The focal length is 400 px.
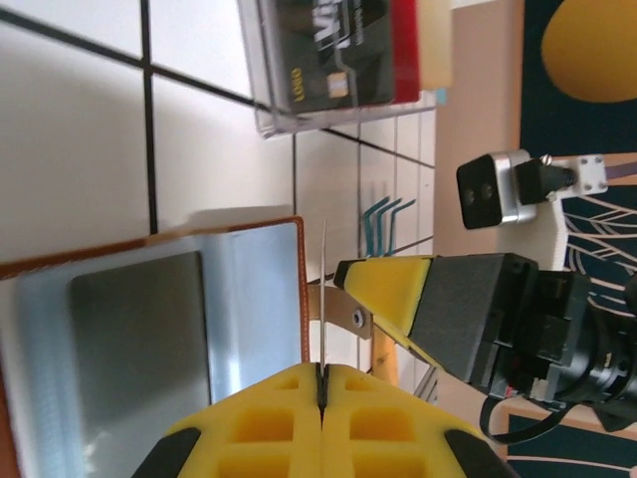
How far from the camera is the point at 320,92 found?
201 millimetres

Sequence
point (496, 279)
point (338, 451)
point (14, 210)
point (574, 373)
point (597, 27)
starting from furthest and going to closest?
point (597, 27) > point (574, 373) > point (496, 279) > point (14, 210) > point (338, 451)

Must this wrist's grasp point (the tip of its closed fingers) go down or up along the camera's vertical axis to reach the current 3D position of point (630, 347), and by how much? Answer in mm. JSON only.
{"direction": "down", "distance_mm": 22}

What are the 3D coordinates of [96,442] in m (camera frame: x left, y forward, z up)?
(0.070, 0.123, -0.064)

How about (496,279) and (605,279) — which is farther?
(605,279)

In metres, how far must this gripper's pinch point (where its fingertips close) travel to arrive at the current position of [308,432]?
0.03

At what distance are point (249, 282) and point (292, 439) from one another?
0.14m

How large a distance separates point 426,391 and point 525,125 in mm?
415

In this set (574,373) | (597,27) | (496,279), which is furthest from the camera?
(597,27)

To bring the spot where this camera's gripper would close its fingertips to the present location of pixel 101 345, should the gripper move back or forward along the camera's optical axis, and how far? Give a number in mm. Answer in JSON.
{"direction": "forward", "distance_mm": 25}

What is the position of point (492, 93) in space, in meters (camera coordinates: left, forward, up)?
(-0.259, 0.577, 0.219)

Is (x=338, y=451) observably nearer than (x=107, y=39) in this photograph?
Yes

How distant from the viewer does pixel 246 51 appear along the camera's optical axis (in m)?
0.19

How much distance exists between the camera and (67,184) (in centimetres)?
11.5

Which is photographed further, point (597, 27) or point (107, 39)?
point (597, 27)

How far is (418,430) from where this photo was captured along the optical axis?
0.210 ft

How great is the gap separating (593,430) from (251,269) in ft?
1.98

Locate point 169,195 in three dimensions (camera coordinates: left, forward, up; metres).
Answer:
(0.056, 0.149, 0.017)

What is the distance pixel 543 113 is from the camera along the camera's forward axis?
21.82 inches

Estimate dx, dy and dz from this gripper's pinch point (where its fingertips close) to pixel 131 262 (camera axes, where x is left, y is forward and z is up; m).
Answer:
(0.064, 0.038, 0.027)

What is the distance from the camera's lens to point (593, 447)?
545 millimetres

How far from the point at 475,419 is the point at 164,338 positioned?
24.97 inches

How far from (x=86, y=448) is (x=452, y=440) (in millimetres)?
117

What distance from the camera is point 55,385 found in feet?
0.37

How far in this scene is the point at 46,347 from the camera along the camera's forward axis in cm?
10.8

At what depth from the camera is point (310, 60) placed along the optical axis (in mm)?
197

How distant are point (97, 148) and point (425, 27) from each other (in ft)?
0.64
